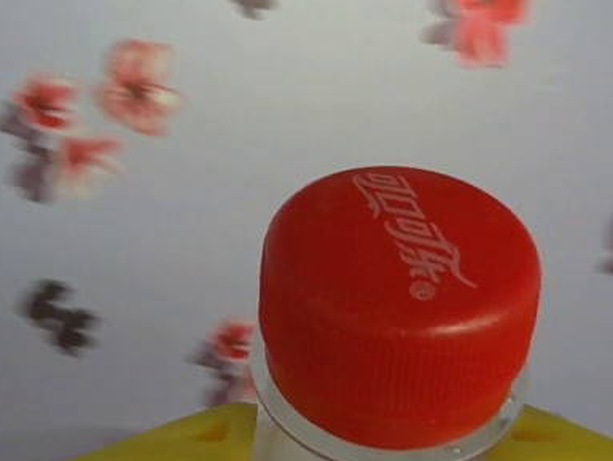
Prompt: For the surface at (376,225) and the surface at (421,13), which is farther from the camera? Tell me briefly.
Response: the surface at (421,13)

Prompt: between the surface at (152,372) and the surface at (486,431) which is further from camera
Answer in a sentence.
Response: The surface at (152,372) is more distant.

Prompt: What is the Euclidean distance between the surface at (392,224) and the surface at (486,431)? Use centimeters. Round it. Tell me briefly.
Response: roughly 3 cm

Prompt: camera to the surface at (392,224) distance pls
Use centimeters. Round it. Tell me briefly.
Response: Looks like 7 cm.

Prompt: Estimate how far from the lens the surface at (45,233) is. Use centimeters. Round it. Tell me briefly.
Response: 50 cm or so.

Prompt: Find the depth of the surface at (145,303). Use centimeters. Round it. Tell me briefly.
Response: About 53 cm from the camera.

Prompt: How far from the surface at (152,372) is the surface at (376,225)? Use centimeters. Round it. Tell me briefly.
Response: Roughly 51 cm in a straight line.

